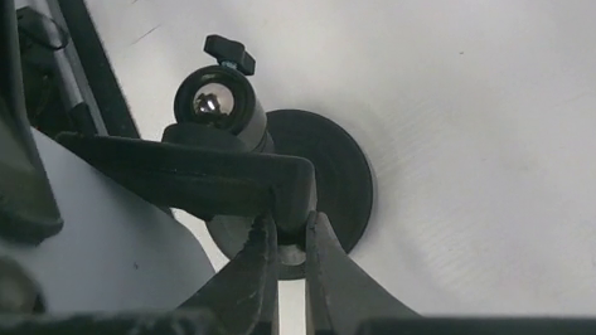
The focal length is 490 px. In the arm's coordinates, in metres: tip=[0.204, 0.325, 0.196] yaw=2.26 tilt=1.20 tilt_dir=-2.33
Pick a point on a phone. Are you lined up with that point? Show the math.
Phone: at (197, 166)
Going straight down, the gripper lands at: (294, 223)
Gap right in the image: about -0.019 m
Gap up in the image: about 0.013 m
Image right, in the arm's axes = (cos(yaw), sin(yaw)) = (cos(2.26), sin(2.26)) = (-0.636, 0.772)
Image up, in the arm's axes = (-sin(yaw), cos(yaw)) = (-0.772, -0.636)
Move = gap right * image right + gap up * image up = -0.019 * (-0.636, 0.772) + 0.013 * (-0.772, -0.636) = (0.002, -0.023) m
New position = tip + move = (0.204, 0.325) + (0.002, -0.023) = (0.206, 0.302) m
Length of the move = sqrt(0.002^2 + (-0.023)^2) = 0.023 m
Lined up (within 0.02 m)? 0.023 >= 0.02, so no
